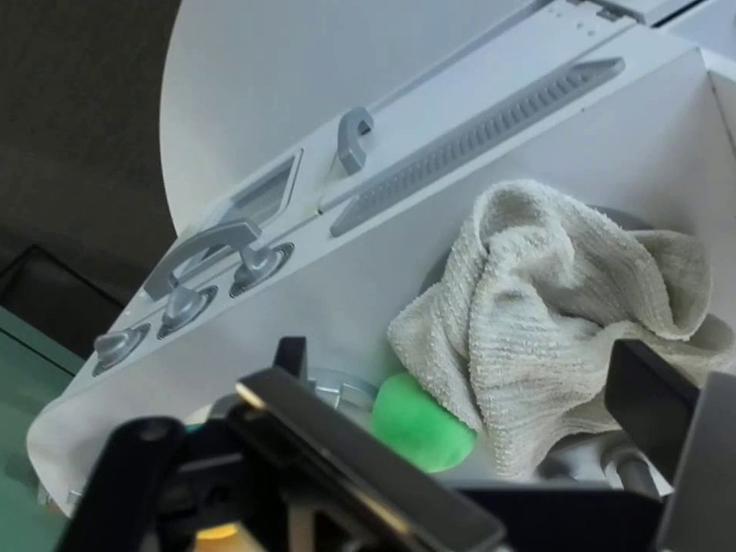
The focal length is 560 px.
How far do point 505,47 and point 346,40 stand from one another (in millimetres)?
243

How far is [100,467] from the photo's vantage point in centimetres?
9.2

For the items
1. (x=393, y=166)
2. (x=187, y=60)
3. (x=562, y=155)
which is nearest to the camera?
(x=562, y=155)

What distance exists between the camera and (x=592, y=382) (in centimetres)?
29.3

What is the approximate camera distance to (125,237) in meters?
1.686

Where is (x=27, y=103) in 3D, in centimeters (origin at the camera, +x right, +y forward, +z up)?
(-91.4, 148.8, 46.4)

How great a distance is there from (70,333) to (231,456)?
1.995 meters

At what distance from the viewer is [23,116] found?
151.0 centimetres

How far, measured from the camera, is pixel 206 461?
0.348 ft

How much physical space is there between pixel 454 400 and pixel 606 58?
199 millimetres

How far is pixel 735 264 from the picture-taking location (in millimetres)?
300

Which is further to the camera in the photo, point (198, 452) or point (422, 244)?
point (422, 244)

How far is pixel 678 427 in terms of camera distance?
130 millimetres

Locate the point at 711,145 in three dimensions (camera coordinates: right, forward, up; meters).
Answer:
(0.161, 0.269, 0.061)

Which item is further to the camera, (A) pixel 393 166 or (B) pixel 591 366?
(A) pixel 393 166

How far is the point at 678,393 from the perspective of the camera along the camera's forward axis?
0.132 meters

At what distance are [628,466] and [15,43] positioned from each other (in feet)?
5.414

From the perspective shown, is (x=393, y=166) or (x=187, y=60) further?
(x=187, y=60)

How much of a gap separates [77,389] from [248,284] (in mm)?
160

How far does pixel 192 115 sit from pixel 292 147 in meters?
0.167

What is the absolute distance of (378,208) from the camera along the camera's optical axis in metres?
0.327

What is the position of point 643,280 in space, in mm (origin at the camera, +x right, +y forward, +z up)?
(132, 273, -2)

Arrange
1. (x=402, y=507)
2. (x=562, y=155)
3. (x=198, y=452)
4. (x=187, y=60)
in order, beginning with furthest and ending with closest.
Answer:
(x=187, y=60), (x=562, y=155), (x=198, y=452), (x=402, y=507)
